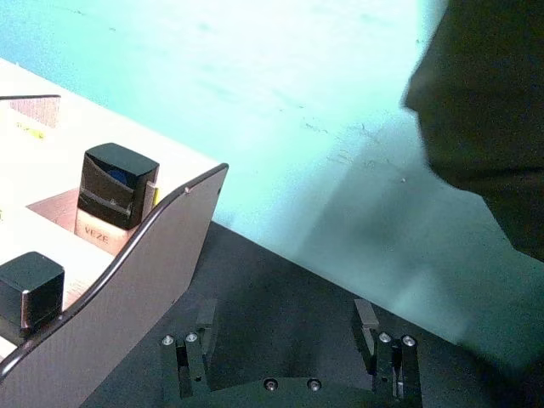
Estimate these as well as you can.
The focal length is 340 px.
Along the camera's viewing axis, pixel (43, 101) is 28 cm out.
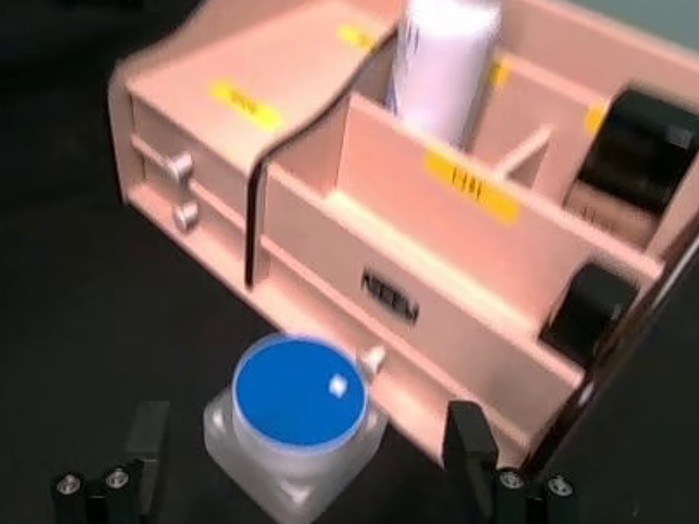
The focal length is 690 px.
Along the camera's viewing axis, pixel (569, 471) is 33 cm out.
